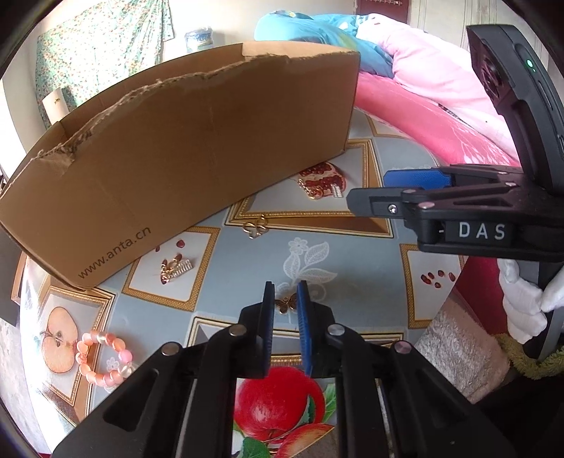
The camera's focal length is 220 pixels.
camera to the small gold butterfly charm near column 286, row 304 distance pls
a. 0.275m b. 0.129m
b
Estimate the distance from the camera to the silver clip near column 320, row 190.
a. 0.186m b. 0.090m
a
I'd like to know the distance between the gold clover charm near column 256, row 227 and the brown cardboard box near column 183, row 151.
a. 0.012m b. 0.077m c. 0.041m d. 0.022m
b
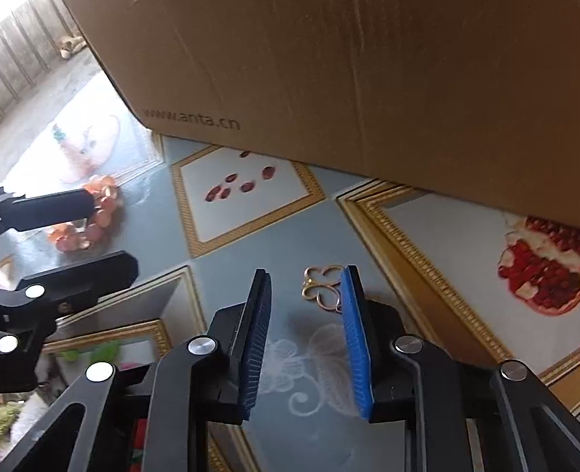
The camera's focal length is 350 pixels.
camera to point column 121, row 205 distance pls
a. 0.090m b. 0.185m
b
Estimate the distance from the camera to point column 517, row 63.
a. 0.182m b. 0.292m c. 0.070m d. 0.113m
c
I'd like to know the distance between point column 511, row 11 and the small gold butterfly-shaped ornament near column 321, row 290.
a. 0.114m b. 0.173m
a
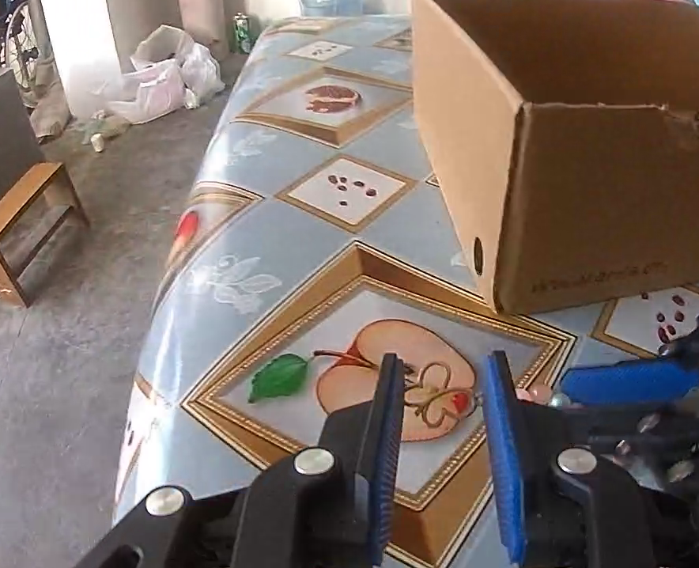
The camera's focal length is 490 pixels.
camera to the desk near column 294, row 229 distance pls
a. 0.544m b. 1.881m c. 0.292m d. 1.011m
c
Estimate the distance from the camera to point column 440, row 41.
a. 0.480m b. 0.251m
b
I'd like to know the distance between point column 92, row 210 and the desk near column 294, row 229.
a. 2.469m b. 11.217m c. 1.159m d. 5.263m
c
